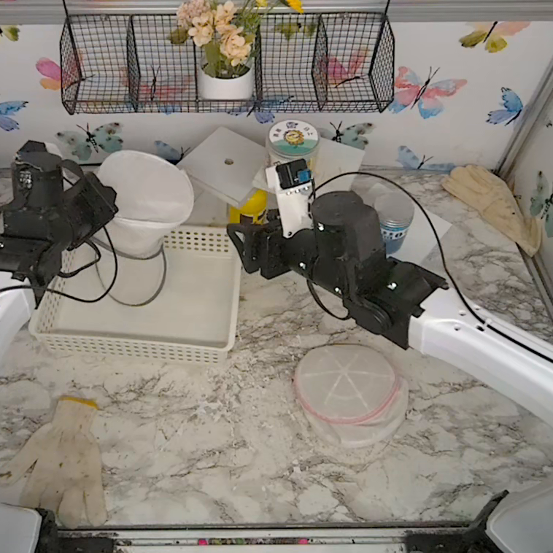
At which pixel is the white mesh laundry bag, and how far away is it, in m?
(356, 396), 0.847 m
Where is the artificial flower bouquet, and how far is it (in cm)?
(223, 33), 82.5 cm
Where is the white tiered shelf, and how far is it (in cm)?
(198, 165), 105.5 cm
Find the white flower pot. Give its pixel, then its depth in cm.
(239, 87), 92.9 cm
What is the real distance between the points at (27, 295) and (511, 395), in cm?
46.9
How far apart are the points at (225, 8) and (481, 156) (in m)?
0.733
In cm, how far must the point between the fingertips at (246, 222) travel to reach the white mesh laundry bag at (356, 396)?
32.6
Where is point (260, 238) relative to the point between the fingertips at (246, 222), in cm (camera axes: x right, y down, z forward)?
1.3, 2.1, -8.9
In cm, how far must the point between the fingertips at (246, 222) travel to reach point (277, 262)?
10.3
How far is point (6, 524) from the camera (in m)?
0.583
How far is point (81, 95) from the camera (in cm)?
100.3
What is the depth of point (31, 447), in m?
0.857
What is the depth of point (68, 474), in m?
0.831
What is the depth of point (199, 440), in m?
0.867
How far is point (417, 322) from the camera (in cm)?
54.5
